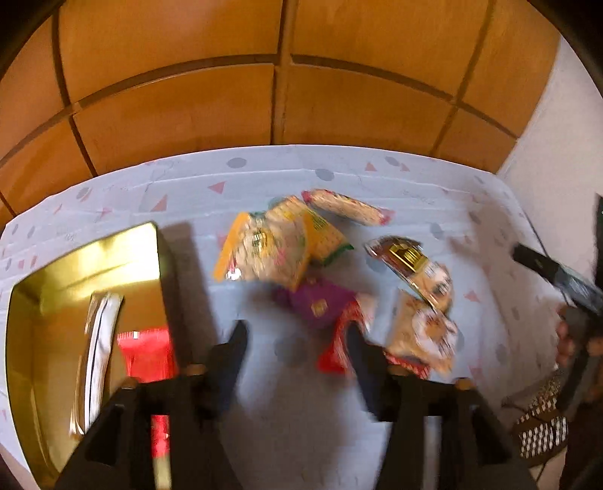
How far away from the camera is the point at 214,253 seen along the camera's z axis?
0.768 feet

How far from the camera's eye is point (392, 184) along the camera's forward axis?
0.339 metres

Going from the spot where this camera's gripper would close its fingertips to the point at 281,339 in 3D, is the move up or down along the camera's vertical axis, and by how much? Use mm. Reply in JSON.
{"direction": "down", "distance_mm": 34}

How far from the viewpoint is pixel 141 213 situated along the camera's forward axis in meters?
0.249

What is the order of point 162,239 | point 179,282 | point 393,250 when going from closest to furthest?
point 162,239
point 179,282
point 393,250

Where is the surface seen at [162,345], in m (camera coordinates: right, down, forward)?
(-0.113, 0.070, 0.164)

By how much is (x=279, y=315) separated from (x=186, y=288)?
9.6 cm

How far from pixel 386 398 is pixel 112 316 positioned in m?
0.240

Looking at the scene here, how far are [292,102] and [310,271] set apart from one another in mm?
277

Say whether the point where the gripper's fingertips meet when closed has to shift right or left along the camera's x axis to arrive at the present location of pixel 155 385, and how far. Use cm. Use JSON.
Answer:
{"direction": "left", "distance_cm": 5.4}

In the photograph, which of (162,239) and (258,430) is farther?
(162,239)

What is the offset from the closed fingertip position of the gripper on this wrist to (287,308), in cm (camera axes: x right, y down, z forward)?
(-0.8, 0.8, 8.4)

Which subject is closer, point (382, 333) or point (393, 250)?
point (382, 333)

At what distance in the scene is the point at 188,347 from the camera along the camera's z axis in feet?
0.569

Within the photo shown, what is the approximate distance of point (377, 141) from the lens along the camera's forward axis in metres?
0.399

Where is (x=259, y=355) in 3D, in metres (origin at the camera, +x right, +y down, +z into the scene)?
(-0.032, 0.080, 0.189)

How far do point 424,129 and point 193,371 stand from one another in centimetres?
53.8

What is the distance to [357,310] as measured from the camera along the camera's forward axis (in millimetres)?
200

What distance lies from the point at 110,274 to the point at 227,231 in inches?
5.84

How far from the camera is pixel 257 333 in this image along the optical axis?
7.82 inches

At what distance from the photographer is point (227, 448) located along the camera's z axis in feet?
0.464

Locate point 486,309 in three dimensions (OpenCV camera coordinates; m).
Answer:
(0.272, 0.067, 0.244)

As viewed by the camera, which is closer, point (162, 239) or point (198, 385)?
point (198, 385)

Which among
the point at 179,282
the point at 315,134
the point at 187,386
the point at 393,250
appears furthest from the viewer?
the point at 315,134

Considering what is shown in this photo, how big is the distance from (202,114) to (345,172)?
24.8 cm

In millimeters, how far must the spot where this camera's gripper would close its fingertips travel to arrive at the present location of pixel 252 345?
82

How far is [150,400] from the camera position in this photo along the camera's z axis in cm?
6.3
